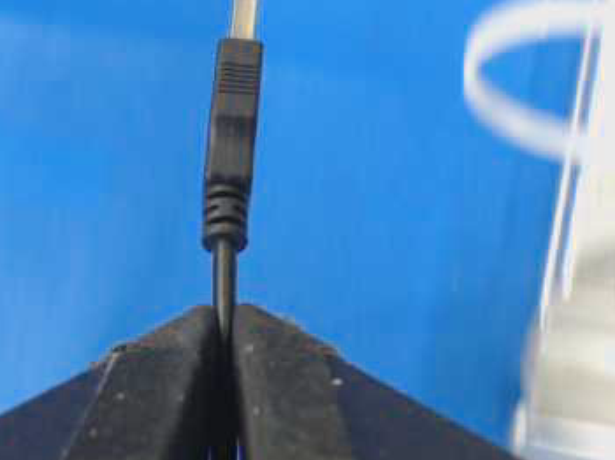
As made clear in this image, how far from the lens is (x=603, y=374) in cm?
21.5

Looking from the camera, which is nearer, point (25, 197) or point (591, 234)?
point (591, 234)

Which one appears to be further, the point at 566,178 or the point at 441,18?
the point at 441,18

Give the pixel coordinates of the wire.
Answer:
(231, 139)

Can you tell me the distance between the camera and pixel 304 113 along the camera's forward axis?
0.880ft

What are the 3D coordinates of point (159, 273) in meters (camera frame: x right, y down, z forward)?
(-0.033, 0.009, 0.251)

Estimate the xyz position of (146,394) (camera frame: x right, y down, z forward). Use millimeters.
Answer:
(-15, 15, 104)

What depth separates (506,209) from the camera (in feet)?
0.84

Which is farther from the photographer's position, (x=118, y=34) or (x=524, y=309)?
(x=118, y=34)

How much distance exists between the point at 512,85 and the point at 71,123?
4.07 inches

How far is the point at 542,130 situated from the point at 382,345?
0.06m

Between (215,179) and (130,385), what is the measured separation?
2.38 inches

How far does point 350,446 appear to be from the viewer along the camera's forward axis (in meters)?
0.09

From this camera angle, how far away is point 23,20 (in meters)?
0.28

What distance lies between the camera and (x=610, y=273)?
219 mm

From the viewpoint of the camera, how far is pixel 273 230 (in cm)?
25.5

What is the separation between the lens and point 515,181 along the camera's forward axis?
0.852ft
